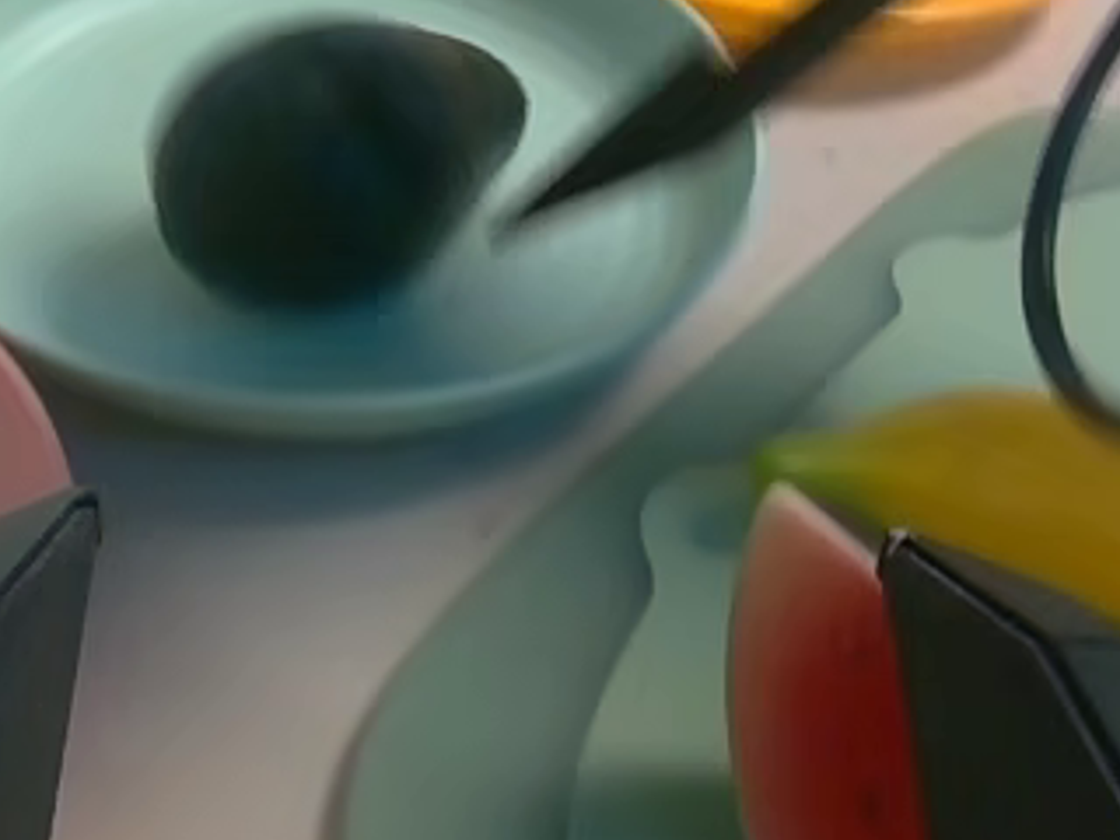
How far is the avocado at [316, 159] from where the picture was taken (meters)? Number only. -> 0.246
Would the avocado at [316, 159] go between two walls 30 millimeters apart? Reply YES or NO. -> NO
